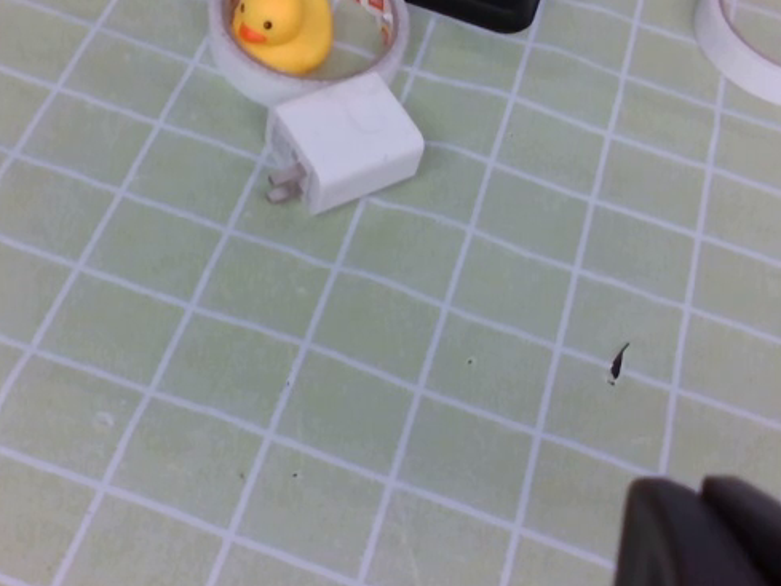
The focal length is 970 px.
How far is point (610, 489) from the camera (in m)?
0.366
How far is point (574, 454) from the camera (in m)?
0.372
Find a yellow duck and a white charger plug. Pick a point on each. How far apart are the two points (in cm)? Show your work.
Yellow duck: pixel (281, 13), depth ≈ 42.0 cm
White charger plug: pixel (345, 141), depth ≈ 39.9 cm
Difference in the image plane ≈ 6.4 cm
Depth difference = 42.0 − 39.9 = 2.1 cm
Straight-line distance = √(difference in the image plane² + depth difference²) = √(6.4² + 2.1²) = 6.7 cm
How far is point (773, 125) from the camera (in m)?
0.472
